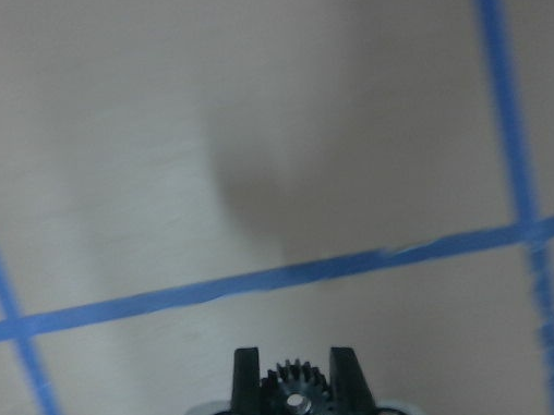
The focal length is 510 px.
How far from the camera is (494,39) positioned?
204 millimetres

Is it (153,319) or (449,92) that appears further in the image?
(153,319)

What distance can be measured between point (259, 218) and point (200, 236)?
0.091 ft

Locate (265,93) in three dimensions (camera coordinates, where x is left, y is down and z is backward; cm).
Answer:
(0.5, -4.8, -21.1)

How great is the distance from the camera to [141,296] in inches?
9.29

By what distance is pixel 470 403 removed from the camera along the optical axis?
0.819 feet

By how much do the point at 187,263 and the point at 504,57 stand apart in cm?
16.0

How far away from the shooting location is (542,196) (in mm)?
225

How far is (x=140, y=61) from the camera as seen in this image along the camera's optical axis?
0.206 m

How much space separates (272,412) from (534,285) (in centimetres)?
14.7

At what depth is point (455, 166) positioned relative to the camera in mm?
221

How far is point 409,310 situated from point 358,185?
0.211 ft

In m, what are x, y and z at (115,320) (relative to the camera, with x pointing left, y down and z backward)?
(0.076, 0.054, -0.240)

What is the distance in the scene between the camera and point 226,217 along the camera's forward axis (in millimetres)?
227

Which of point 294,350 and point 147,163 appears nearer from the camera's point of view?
point 147,163

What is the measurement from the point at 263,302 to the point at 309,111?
0.090 m

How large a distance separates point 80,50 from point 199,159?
0.215ft

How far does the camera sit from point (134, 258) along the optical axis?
0.756ft

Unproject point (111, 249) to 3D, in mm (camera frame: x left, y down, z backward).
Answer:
(75, 19, -229)

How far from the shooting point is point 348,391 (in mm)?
135
